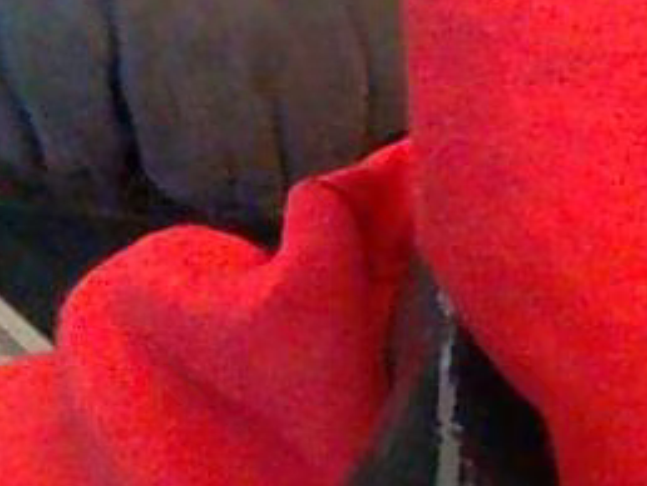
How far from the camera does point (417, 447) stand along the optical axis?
0.061 m

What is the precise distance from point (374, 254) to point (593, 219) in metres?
0.044

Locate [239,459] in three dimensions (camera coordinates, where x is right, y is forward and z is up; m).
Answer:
(-0.008, 0.097, -0.021)

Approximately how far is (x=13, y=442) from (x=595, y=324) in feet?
0.263

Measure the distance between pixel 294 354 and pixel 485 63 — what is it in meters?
0.040

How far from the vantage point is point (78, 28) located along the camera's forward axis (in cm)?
21.8

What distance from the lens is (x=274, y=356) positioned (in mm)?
96

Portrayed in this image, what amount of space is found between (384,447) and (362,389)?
0.096ft

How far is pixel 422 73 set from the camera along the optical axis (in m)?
0.068

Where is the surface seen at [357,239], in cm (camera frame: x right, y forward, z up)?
(0.4, 9.9, 0.0)

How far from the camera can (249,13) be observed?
0.222 m

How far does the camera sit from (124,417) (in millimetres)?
101

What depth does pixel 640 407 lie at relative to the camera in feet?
0.176

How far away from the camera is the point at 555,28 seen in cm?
6.2

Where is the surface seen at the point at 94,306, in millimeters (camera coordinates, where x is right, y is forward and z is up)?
(-24, 110, -7)

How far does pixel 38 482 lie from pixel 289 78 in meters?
0.132

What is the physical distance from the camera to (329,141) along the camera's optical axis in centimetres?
22.9
